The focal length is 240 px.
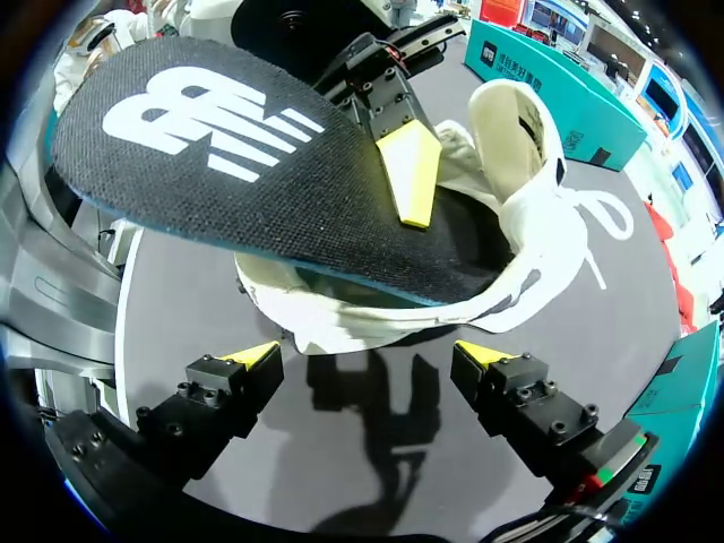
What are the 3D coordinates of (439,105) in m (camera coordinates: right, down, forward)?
(0.113, -0.242, 0.308)

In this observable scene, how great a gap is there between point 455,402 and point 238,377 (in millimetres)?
158

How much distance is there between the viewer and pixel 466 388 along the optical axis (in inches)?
3.40

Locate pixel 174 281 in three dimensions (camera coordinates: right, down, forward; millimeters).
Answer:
(-210, 23, 200)

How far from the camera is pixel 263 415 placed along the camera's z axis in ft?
0.49

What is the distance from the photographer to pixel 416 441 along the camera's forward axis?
0.14 metres

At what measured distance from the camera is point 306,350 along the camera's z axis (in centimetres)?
16.3

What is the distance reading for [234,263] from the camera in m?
0.21

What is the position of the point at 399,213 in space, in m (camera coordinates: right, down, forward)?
(0.012, -0.017, 0.087)

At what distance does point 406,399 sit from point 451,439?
2.10 inches

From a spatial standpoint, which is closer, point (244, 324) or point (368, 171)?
point (368, 171)

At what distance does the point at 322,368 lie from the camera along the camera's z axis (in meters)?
0.17

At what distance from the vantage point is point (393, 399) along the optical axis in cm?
15.6

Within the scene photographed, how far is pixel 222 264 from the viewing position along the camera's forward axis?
206 mm

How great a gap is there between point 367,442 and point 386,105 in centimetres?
21.4

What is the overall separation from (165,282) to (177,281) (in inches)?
0.84

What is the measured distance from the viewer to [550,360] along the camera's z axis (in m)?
0.16

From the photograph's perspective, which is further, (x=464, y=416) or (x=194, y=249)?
(x=194, y=249)

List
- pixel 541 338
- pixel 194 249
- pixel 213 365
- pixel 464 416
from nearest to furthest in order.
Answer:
pixel 213 365 → pixel 464 416 → pixel 541 338 → pixel 194 249

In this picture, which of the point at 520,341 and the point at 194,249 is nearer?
the point at 520,341

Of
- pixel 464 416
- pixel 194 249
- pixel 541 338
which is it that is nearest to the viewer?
pixel 464 416

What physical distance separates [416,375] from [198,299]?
0.21 meters

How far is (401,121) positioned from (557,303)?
22.0cm
